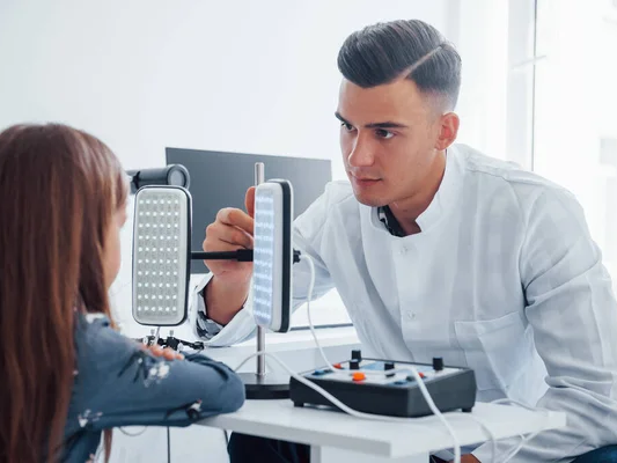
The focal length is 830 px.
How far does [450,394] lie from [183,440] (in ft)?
4.05

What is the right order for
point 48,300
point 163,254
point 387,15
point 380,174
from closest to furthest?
point 48,300
point 163,254
point 380,174
point 387,15

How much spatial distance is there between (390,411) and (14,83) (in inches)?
51.4

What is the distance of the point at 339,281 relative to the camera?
186 centimetres

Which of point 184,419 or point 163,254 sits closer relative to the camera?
point 184,419

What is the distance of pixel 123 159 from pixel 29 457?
1.22 m

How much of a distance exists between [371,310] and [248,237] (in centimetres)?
44

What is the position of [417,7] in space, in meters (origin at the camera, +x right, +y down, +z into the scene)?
(0.39, -0.81, 3.00)

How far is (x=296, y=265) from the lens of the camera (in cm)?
194

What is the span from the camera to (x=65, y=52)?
6.65ft

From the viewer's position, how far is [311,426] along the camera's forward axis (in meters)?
1.01

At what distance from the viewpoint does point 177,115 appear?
2.27m

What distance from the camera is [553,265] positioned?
1.56 meters

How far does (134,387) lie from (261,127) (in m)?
1.53

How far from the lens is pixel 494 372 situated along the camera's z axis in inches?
66.6

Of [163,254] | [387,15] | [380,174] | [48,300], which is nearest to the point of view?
[48,300]

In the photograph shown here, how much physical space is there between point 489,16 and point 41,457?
103 inches

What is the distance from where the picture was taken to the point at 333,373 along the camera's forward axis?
1.19 m

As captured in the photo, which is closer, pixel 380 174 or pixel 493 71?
pixel 380 174

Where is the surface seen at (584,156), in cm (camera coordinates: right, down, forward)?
(98, -27, 298)

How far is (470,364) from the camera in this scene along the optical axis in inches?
67.0

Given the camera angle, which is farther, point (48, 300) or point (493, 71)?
point (493, 71)

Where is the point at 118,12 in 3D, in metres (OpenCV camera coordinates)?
(-0.49, -0.56, 2.13)
